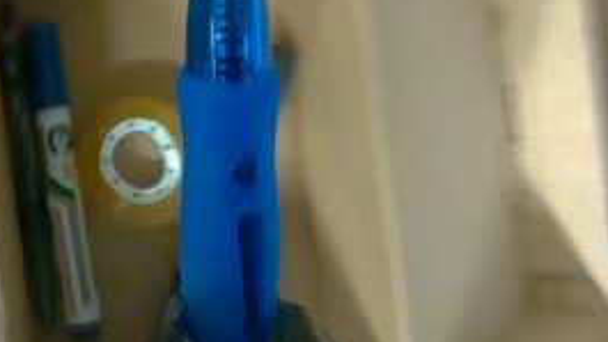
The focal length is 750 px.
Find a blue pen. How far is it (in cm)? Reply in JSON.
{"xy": [230, 79], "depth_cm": 7.8}
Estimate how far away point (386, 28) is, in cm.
27.3
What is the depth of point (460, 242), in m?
0.306
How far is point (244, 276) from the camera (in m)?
0.082
